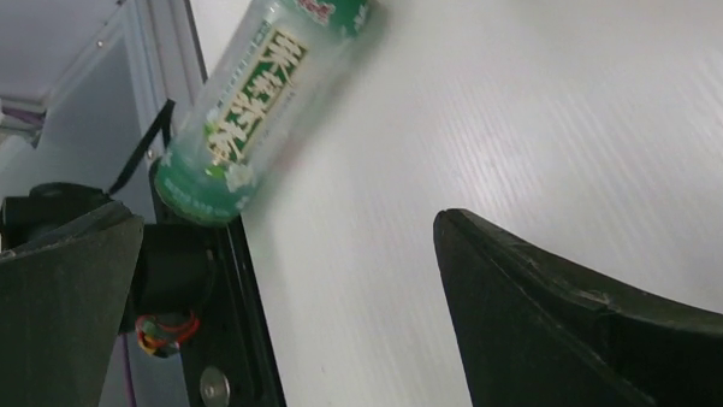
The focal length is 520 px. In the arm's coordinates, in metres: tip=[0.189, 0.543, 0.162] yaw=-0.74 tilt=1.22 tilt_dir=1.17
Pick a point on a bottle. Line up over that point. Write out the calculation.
Bottle: pixel (314, 4)
Spot straight below the gripper: (486, 235)
Error right in the picture ≈ -0.060 m
Error up in the picture ≈ 0.120 m
Picture right, in the arm's axes = (cos(yaw), sin(yaw)) = (cos(-0.74), sin(-0.74)) = (0.738, -0.674)
Picture up, in the arm's axes = (-sin(yaw), cos(yaw)) = (0.674, 0.738)
Move = error right × picture right + error up × picture up = -0.060 × (0.738, -0.674) + 0.120 × (0.674, 0.738) = (0.037, 0.129) m
New position = tip + move = (0.189, 0.543) + (0.037, 0.129) = (0.226, 0.672) m
Distance to move = √(0.037² + 0.129²) = 0.134 m
Lined up before the move (within 0.02 m)? 0.134 ≥ 0.02, so no
